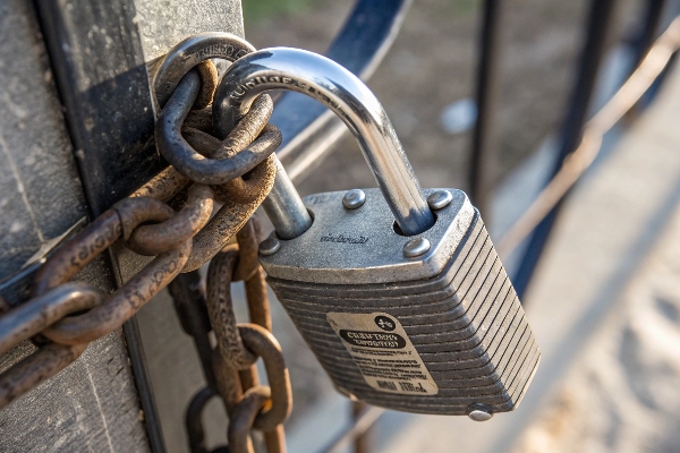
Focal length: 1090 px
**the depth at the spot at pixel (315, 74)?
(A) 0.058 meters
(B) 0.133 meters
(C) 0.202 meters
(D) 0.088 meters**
(C) 0.202 meters

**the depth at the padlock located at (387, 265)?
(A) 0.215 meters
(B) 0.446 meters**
(A) 0.215 meters

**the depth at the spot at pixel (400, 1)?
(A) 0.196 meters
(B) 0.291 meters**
(B) 0.291 meters

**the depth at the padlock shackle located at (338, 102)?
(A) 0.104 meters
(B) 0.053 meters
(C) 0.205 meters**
(C) 0.205 meters

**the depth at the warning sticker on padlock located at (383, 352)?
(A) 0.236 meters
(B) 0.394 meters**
(A) 0.236 meters

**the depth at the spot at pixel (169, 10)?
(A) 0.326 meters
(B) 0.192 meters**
(B) 0.192 meters

